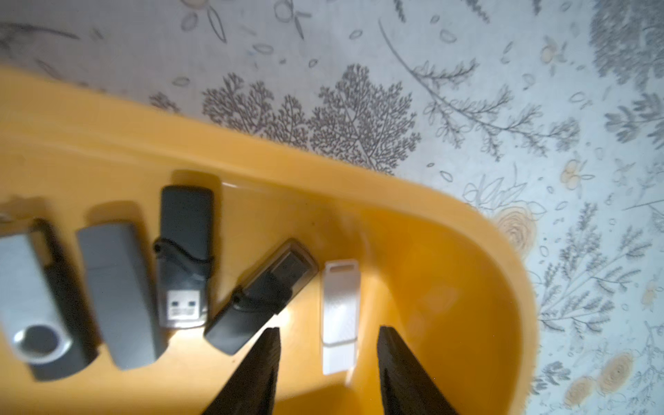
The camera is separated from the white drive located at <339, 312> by 11.0 cm.
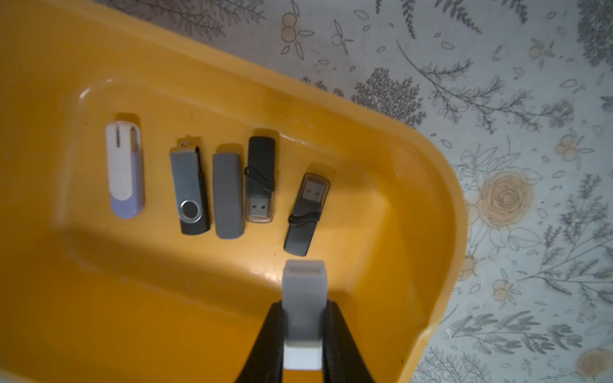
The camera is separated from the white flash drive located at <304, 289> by 8.0 cm.
